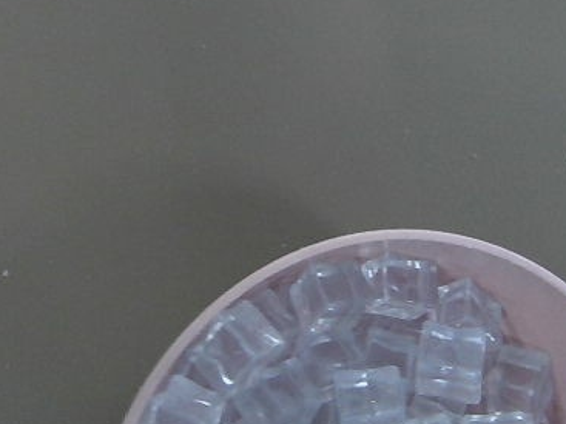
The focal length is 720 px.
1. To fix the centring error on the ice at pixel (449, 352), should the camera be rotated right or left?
right
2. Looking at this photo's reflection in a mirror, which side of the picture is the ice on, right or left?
left
